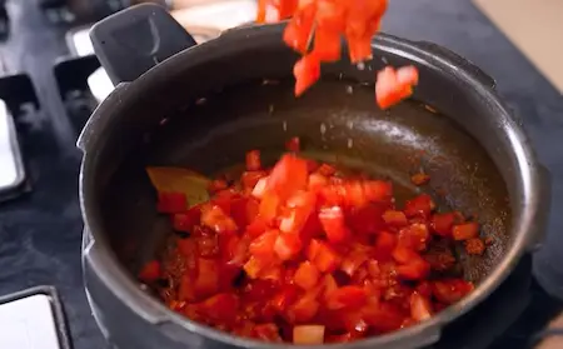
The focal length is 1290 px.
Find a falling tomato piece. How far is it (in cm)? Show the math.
Position in the image: (394, 85)
Edges: (377, 100), (414, 68)
Apparent size = sqrt((414 - 377)^2 + (100 - 68)^2) = 49 px
Physical size: about 2.0 cm
Distance = focal length * physical size / apparent size = 1290 * 2.0 / 49 = 52.7 cm
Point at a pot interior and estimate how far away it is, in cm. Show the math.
Position in the image: (327, 125)
Edges: (94, 140), (511, 148)
Apparent size = sqrt((511 - 94)^2 + (148 - 140)^2) = 417 px
Physical size: about 17.5 cm
Distance = focal length * physical size / apparent size = 1290 * 17.5 / 417 = 54.1 cm
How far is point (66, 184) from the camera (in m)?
0.571
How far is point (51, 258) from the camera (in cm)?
54.1
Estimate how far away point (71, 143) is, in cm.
58.7
